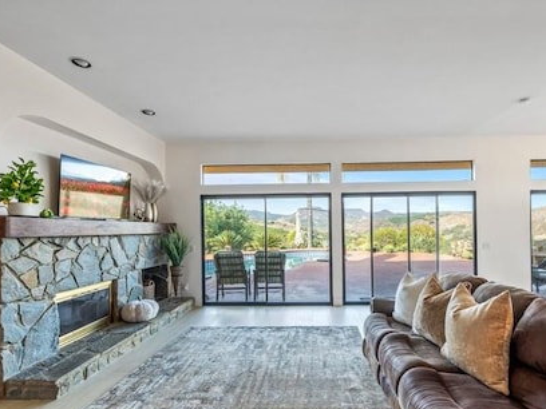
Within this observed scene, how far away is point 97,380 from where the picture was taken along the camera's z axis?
3327 mm

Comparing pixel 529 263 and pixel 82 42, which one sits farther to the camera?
pixel 529 263

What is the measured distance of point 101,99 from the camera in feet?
14.7

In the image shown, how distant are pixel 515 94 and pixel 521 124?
153 centimetres

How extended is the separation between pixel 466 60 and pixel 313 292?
430cm

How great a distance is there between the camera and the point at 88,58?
345cm

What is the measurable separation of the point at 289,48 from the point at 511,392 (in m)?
2.89

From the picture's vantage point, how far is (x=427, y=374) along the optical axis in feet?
6.45

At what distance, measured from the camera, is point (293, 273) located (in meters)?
6.40

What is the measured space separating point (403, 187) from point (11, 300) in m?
5.33

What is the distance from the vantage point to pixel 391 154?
20.1 feet

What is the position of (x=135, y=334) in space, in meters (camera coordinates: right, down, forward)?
(-1.54, 1.51, 4.26)

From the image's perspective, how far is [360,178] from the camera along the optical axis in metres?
6.24

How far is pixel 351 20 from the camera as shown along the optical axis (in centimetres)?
273

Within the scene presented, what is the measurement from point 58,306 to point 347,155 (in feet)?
15.0

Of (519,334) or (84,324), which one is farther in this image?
(84,324)

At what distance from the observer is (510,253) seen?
5737mm

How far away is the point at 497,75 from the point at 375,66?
1.28 metres

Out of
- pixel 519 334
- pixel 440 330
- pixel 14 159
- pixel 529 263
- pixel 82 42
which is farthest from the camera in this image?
pixel 529 263

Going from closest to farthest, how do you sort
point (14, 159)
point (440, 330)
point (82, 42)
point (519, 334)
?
point (519, 334)
point (440, 330)
point (82, 42)
point (14, 159)

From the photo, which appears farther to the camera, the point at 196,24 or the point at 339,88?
the point at 339,88

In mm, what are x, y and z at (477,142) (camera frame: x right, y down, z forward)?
(3446, -1034, 5918)

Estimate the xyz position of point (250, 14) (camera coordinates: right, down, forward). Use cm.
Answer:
(-13, -132, 268)
